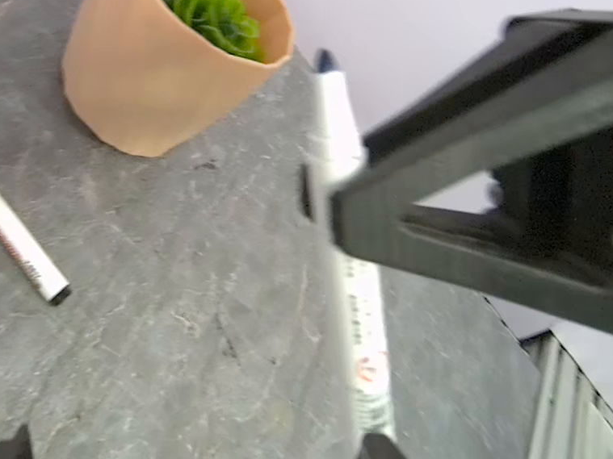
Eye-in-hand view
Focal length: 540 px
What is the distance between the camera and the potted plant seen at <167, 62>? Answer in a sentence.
It's 29.8 centimeters away.
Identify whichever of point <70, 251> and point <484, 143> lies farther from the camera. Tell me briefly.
Point <70, 251>, by depth.
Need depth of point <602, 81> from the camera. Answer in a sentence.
The camera is 12.5 centimeters from point <602, 81>.
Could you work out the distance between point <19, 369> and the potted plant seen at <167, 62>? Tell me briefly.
Roughly 17.4 centimeters.
